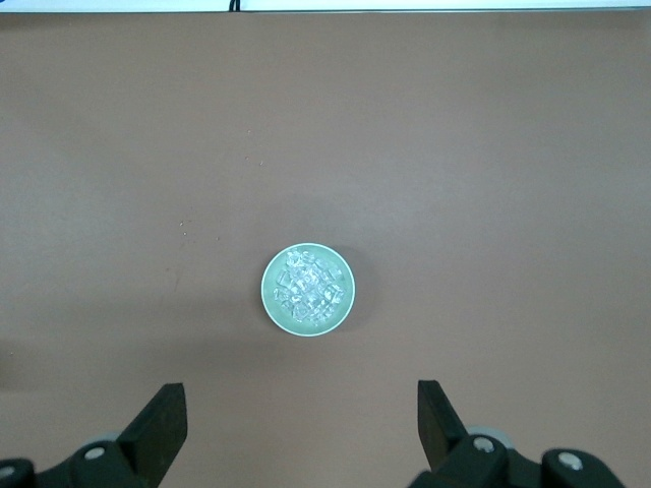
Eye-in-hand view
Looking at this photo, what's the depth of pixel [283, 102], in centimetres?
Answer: 61.9
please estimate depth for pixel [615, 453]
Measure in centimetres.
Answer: 63.3
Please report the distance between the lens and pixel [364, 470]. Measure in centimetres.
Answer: 62.4
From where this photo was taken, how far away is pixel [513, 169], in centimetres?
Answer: 62.5
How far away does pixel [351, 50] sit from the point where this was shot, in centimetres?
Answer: 62.1
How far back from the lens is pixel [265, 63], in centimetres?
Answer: 61.8
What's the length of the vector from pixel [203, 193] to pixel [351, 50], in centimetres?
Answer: 32.5
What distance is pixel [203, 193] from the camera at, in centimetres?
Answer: 61.7
